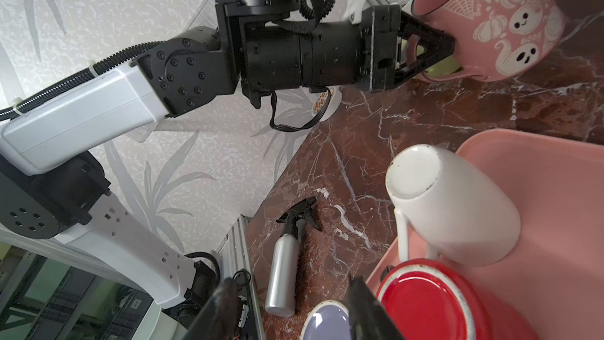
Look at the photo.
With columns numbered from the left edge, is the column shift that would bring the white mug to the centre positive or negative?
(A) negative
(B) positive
A
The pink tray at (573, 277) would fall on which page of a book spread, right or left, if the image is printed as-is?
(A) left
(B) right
B
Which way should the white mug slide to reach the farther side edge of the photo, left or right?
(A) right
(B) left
B
